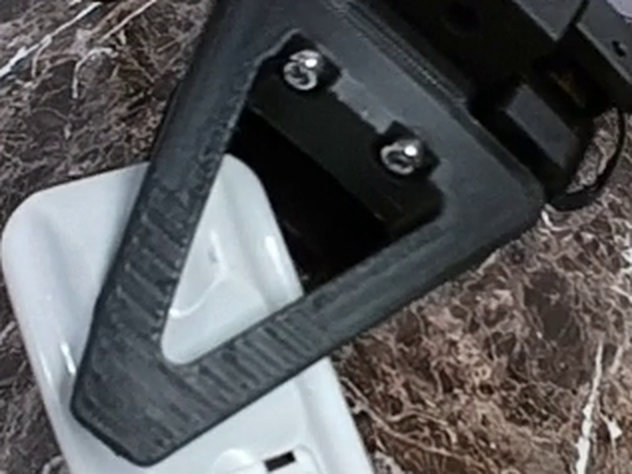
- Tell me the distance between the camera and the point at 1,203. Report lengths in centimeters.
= 38.7
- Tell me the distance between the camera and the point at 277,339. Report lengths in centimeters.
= 10.1
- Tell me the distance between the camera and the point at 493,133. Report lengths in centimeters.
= 11.1
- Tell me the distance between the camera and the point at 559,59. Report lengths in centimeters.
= 11.1
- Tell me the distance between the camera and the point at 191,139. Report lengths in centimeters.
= 10.0
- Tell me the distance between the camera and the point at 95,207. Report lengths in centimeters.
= 10.9
